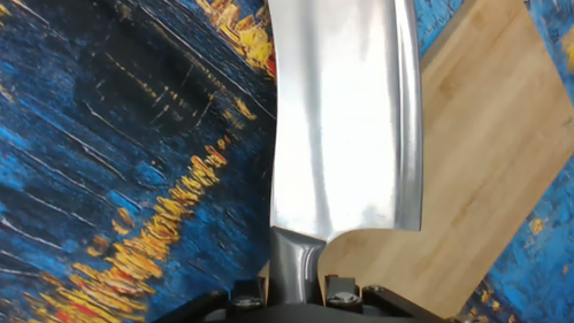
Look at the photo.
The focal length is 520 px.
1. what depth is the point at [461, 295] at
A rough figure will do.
50 centimeters.
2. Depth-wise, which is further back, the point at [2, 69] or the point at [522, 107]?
The point at [522, 107].
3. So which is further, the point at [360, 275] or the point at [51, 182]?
The point at [360, 275].
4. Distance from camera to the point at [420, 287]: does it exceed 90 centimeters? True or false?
False.
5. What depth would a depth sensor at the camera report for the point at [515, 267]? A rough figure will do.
57 centimeters.
